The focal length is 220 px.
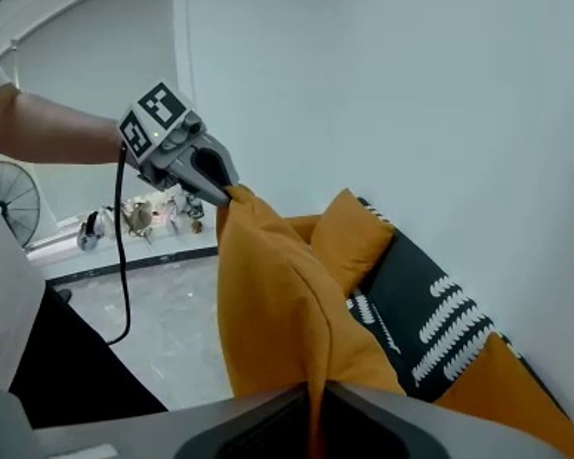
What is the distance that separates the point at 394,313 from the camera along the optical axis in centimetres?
72.0

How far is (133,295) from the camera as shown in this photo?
1.723 m

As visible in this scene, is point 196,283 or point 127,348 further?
point 196,283

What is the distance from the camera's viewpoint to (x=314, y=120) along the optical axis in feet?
5.265

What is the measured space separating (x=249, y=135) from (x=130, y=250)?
60.00 inches

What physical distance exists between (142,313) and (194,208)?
946 millimetres

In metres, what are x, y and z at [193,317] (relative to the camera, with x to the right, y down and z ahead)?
(-0.676, 0.590, 1.459)

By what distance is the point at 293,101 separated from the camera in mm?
1553

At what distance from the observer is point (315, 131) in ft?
5.360

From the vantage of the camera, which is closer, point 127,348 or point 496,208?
point 496,208

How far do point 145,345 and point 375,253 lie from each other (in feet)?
4.997

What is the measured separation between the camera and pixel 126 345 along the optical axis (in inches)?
50.02

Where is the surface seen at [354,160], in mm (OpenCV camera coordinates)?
(374, -404, 1250)

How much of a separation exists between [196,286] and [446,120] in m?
1.876

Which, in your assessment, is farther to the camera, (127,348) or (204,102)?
(204,102)

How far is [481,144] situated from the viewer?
0.434 m

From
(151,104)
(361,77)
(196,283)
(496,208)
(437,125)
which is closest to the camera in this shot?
(151,104)

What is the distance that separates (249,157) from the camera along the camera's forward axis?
171.8 centimetres

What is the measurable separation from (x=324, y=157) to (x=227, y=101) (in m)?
0.815

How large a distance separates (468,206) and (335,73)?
1305 millimetres

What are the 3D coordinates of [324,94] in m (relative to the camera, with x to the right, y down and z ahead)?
(0.243, -0.991, 1.544)

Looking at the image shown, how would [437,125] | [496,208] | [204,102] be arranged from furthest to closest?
[204,102]
[437,125]
[496,208]

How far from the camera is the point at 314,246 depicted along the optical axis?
3.983 ft
